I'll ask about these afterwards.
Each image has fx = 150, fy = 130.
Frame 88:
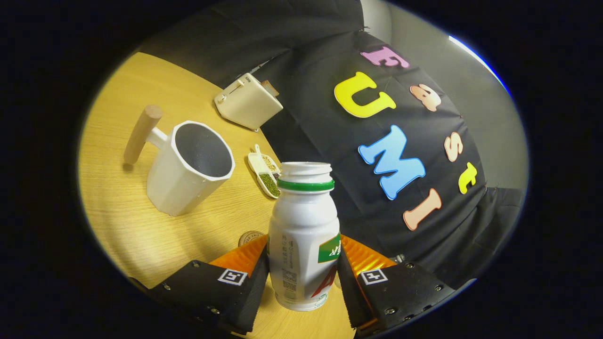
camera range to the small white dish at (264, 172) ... 17 in.
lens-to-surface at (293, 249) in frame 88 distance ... 4 in.
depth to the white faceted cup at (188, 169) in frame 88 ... 4 in.
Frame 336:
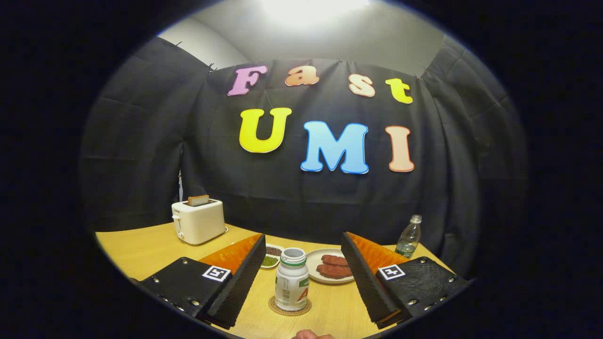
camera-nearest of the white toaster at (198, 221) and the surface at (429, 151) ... The white toaster at (198, 221).
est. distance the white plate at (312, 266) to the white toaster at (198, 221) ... 17 in.
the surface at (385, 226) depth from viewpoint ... 27 in.
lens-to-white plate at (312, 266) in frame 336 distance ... 15 in.
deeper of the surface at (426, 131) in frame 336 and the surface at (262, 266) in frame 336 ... The surface at (426, 131) in frame 336.
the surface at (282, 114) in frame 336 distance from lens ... 32 in.
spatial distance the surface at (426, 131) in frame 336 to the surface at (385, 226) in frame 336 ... 27 in.
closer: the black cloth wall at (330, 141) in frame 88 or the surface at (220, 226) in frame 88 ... The surface at (220, 226) in frame 88.
